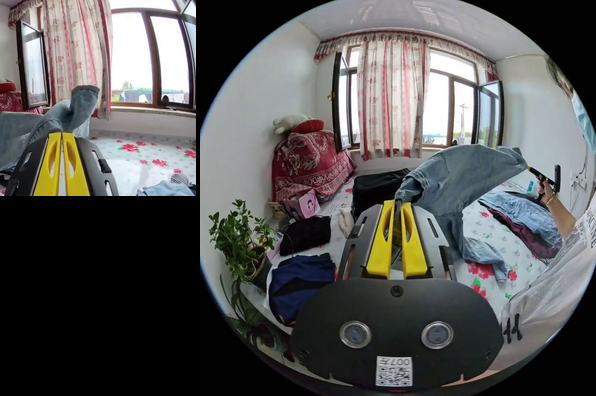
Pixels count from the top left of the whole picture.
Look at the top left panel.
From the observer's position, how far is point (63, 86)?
6.369 ft

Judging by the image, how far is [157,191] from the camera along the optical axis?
0.605 meters

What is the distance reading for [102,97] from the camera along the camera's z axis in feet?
6.080

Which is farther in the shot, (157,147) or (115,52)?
(115,52)

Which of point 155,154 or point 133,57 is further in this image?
point 133,57

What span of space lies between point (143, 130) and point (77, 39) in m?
1.629

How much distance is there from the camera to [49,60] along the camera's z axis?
1942mm

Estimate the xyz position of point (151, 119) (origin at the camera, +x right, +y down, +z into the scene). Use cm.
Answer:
(75.9, 24.6, 168.2)

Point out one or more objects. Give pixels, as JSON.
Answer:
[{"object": "window", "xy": [151, 49]}]

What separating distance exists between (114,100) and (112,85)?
22.4cm

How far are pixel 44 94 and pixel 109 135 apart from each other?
1.301 m

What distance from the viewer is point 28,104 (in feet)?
5.116

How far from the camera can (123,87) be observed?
6.379 feet

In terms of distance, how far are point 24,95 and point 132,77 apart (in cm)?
161.9

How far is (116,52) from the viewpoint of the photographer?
195.3cm

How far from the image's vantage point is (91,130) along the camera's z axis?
1.811 meters

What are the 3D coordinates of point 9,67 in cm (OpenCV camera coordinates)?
(-141.4, -62.6, 171.1)

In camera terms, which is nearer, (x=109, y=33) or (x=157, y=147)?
(x=157, y=147)
